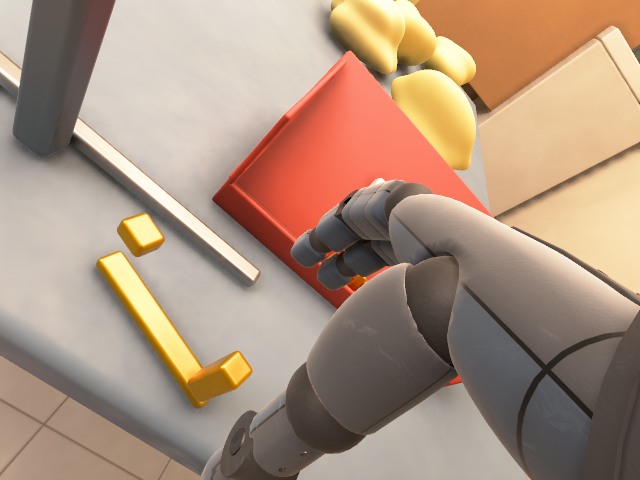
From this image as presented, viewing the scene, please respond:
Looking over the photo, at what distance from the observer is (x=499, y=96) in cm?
164.4

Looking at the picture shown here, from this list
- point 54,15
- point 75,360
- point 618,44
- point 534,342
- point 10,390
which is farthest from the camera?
point 618,44

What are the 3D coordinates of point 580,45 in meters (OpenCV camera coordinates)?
(1.082, -0.808, 1.447)

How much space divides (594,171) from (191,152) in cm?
196.8

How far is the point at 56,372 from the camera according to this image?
187mm

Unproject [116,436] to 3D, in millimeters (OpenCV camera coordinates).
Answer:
(-505, 488, 865)

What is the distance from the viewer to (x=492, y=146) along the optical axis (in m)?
1.723

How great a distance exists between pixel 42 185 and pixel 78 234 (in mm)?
37

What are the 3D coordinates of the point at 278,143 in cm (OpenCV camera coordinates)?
(-3.9, -9.2, 33.1)

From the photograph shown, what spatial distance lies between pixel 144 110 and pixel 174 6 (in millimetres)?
181

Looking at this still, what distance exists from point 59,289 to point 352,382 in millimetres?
197

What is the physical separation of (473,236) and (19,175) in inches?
10.09

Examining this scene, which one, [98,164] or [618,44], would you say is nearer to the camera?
[98,164]

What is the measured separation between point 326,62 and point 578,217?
1.470m

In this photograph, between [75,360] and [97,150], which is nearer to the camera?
[75,360]

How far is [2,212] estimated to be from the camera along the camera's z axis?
0.196 m

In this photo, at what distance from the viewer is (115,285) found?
0.686 ft

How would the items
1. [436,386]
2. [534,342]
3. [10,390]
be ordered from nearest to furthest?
[534,342]
[436,386]
[10,390]

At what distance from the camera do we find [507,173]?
178.1 cm

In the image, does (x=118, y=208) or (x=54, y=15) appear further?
(x=118, y=208)

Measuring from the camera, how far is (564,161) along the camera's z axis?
166.9 cm

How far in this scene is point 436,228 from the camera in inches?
3.28

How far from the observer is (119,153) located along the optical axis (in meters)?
0.247
